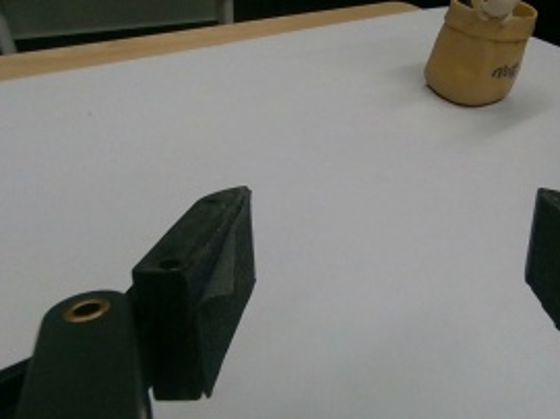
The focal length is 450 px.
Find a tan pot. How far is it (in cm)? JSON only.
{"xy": [474, 65], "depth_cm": 36.6}
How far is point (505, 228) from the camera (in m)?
0.27
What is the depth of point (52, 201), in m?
0.23
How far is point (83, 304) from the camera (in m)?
0.07
